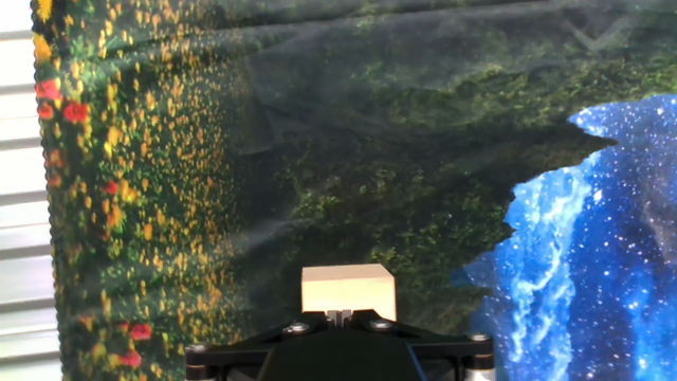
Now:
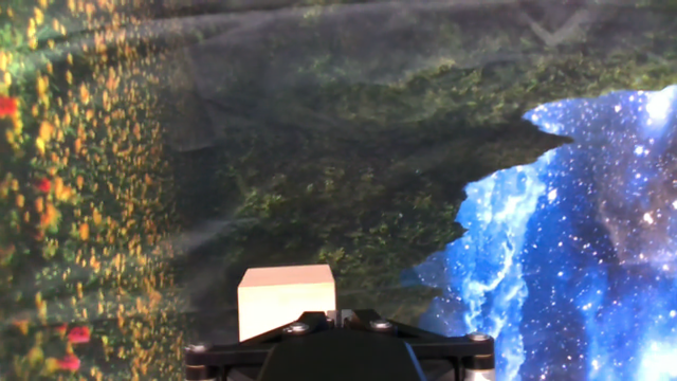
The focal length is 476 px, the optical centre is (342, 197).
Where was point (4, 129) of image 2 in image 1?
[75, 134]
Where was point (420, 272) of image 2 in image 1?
[470, 272]
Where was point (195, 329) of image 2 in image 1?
[252, 326]
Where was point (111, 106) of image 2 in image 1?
[176, 112]
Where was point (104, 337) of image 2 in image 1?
[164, 334]
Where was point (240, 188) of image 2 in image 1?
[296, 190]
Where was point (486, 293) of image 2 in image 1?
[534, 292]
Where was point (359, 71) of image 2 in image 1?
[409, 77]
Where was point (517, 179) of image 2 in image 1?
[564, 180]
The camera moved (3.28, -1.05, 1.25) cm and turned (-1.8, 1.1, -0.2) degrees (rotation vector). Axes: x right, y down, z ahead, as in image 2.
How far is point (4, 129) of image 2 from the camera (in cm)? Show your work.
Match in image 1: (75, 134)
Lens distortion: small
Corrected for the turn = (75, 134) rotated by (1.8, -1.1, 0.2) degrees = (62, 117)
Parallax in x = 62 - 4 = 58 px
Pixels from centre = 62 - 342 = -280 px
Depth = (focal length × move right - pixels from centre × move ahead) / parallax = (476 × 3.28 - (-280) × 1.25) / 58 = (1561.28 - (-350)) / 58 = 1911.28 / 58 = 33.0 cm
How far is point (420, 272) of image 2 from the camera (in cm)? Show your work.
Match in image 1: (470, 272)
Lens distortion: small
Corrected for the turn = (470, 272) rotated by (1.8, -1.1, 0.2) degrees = (459, 257)
Parallax in x = 459 - 420 = 39 px
Pixels from centre = 459 - 342 = 117 px
Depth = (focal length × move right - pixels from centre × move ahead) / parallax = (476 × 3.28 - 117 × 1.25) / 39 = (1561.28 - 146.25) / 39 = 1415.03 / 39 = 36.3 cm
